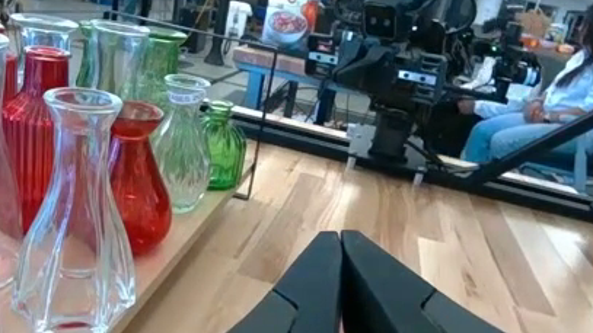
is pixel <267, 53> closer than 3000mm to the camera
yes
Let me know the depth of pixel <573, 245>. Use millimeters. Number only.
632
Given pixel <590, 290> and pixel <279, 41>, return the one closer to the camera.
pixel <590, 290>
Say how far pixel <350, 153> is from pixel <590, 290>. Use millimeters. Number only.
377
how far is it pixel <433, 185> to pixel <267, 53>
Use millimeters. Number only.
1281
